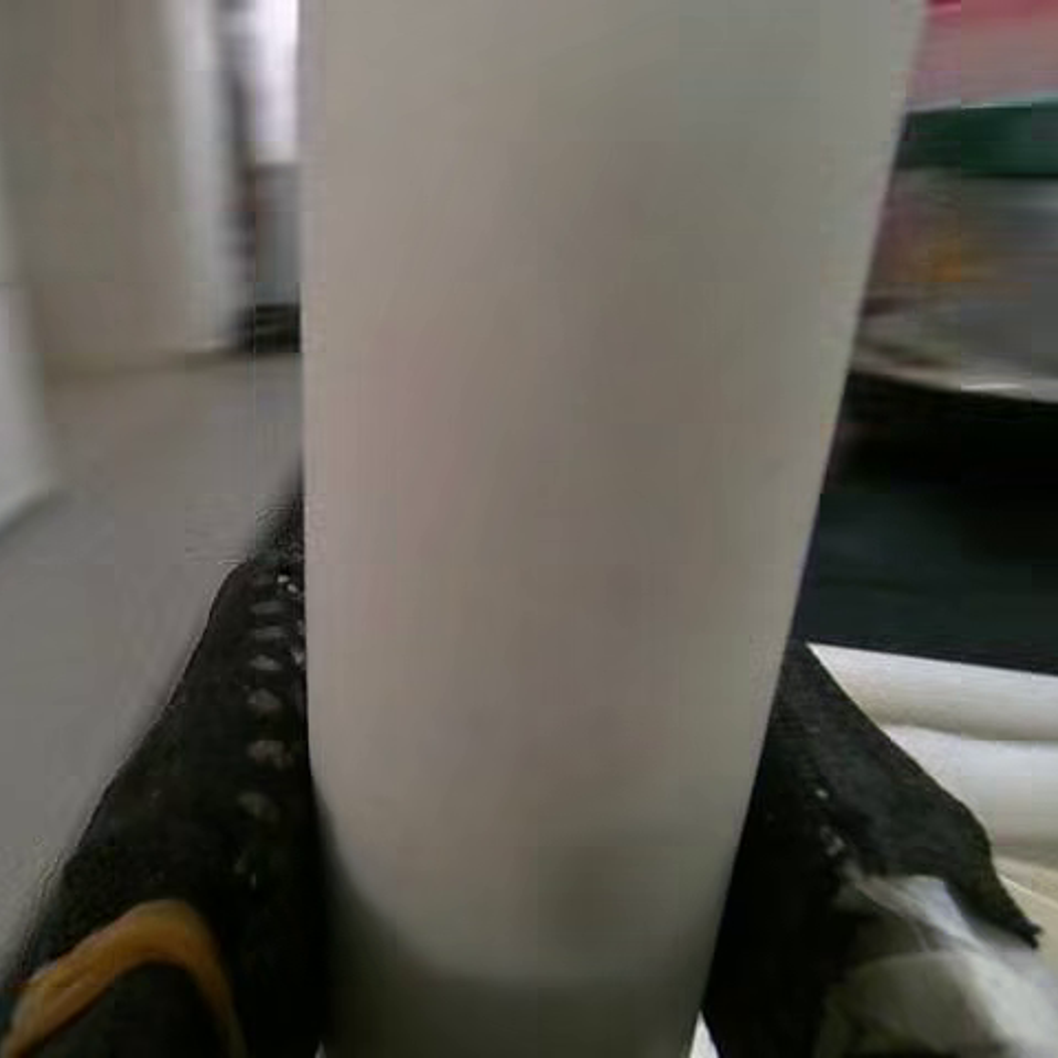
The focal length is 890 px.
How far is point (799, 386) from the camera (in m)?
0.052
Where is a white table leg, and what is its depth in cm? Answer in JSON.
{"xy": [596, 441], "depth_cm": 5.0}
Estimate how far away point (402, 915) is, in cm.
5.8
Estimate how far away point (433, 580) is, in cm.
5.3
